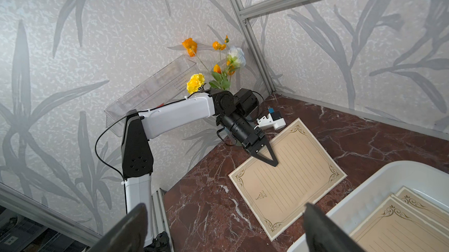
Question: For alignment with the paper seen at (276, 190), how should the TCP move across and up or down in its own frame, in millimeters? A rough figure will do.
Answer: right: 137 mm; down: 291 mm

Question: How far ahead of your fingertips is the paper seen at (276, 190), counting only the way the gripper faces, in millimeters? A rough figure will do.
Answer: 263 mm

